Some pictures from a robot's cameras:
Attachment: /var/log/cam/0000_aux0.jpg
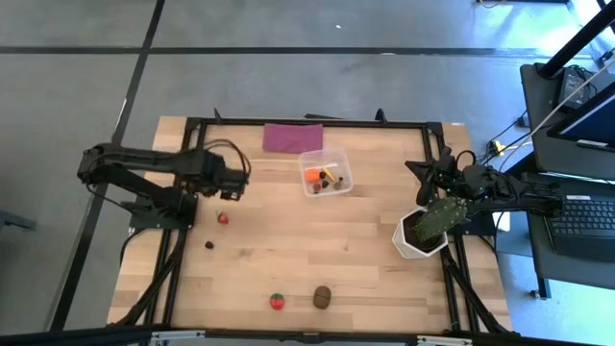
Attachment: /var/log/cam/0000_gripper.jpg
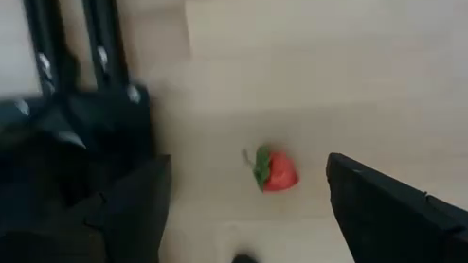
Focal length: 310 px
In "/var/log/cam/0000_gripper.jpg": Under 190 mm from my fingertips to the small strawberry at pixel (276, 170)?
yep

